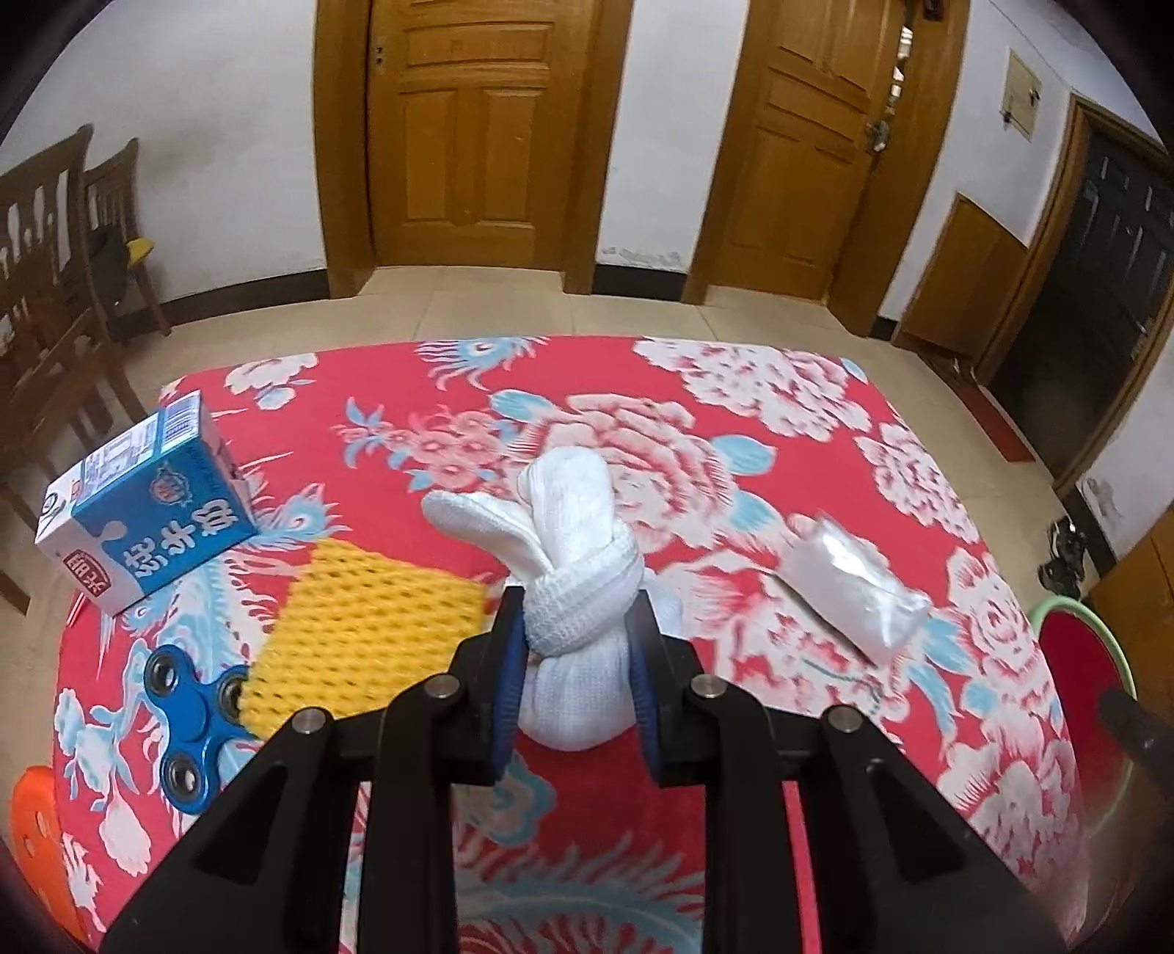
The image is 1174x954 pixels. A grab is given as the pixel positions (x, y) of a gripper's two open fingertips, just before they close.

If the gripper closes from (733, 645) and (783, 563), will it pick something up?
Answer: No

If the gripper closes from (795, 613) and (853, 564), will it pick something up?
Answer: Yes

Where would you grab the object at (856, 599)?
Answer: [[766, 564], [911, 641]]

